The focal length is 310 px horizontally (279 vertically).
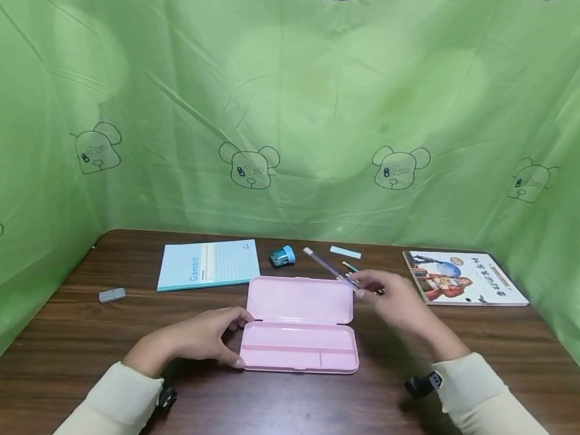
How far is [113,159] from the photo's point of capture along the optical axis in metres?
0.654

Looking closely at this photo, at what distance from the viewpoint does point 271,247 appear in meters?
0.745

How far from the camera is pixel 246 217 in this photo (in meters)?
0.734

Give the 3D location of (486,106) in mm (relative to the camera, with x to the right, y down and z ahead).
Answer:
(370, -231, 564)

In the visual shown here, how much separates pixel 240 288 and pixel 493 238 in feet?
2.194

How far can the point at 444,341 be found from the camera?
40.9 centimetres

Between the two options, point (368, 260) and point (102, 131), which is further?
point (368, 260)

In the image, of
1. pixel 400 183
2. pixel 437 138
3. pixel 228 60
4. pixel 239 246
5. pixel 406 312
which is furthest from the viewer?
pixel 239 246

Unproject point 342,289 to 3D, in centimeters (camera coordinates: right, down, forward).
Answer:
(10.5, 15.7, 59.9)

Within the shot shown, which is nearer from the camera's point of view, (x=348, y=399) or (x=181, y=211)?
(x=348, y=399)

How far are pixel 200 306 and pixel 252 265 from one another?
150 millimetres

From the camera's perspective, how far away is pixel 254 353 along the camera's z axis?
0.514 m

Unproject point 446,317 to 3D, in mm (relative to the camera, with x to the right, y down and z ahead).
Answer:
(320, 228, 616)

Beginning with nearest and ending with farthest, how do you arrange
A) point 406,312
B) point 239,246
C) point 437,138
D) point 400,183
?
1. point 406,312
2. point 437,138
3. point 400,183
4. point 239,246

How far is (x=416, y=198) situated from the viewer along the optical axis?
2.289 feet

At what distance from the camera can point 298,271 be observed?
26.97 inches

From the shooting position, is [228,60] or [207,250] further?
[207,250]

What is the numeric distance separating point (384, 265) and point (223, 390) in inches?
17.72

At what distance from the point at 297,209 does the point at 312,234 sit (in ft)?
0.343

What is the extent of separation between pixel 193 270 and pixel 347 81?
0.516 m

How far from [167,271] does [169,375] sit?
0.242 metres

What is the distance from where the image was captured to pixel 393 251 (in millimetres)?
772

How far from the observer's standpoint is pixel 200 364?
1.652ft
